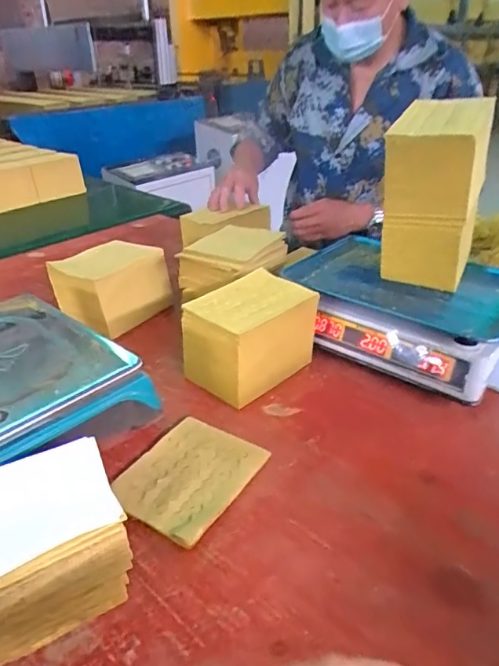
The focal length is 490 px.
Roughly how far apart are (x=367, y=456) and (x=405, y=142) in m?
0.403

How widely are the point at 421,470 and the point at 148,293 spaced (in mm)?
534

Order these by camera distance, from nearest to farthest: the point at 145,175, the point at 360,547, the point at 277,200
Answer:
the point at 360,547, the point at 277,200, the point at 145,175

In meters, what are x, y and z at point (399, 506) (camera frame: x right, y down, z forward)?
(0.155, 0.180, 0.507)

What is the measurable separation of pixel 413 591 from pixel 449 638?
0.145ft

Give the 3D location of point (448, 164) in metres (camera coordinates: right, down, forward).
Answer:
(0.255, -0.216, 0.629)

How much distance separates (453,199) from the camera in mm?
659

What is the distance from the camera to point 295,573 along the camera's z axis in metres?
0.457

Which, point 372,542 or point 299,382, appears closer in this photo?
point 372,542

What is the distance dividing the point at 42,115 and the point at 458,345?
226.0 centimetres

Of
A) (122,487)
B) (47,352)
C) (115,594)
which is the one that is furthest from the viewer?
(47,352)

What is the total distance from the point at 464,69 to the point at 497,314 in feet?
2.080

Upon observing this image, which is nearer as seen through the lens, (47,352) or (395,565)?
(395,565)

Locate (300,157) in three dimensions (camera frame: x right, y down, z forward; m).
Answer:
(0.130, -0.445, 1.245)

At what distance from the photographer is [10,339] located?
0.617 meters

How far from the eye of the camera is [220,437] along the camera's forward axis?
59.8 cm

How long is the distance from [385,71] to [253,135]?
41.2cm

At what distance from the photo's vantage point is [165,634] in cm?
40.6

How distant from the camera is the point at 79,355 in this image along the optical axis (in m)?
0.598

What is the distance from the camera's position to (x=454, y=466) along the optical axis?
565mm

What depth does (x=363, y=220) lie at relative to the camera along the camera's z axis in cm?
112.2

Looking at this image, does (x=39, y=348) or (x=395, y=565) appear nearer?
(x=395, y=565)

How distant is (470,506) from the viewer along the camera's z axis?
20.42 inches
